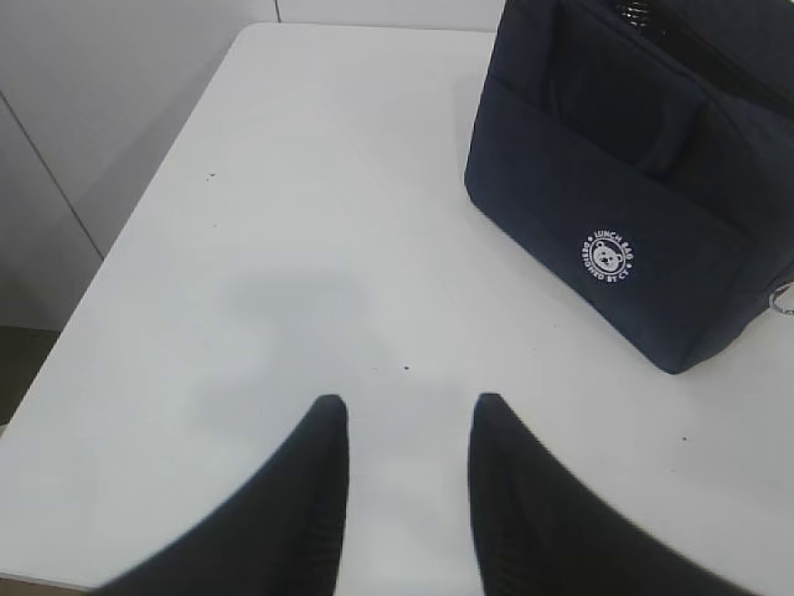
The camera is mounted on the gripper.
Compared to the lunch bag located at 633,152, is the white logo located at 608,255 down or up on screen?
Answer:
down
With the gripper held still, would the white logo located at 608,255 need to move right to line up with it? Write 1 for yes and 0 for no.
Answer:
0
To withdraw sideways from the lunch bag located at 633,152, should the gripper move to the left or to the right?
Answer:
left
fingertips short of the white logo located at 608,255 after moving the gripper 19 centimeters forward? Write 1 for yes and 0 for no.
Answer:
1
